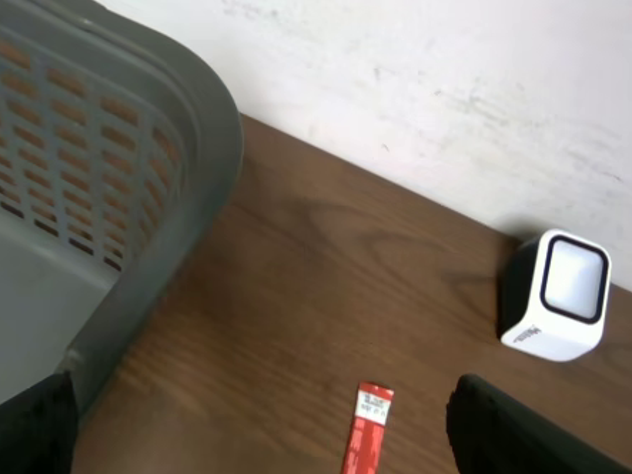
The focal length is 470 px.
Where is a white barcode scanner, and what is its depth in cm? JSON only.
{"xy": [554, 281], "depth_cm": 48.6}
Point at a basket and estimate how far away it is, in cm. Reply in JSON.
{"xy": [22, 132], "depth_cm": 32.6}
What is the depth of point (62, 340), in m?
0.397
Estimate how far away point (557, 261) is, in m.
0.491
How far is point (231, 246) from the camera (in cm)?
50.2
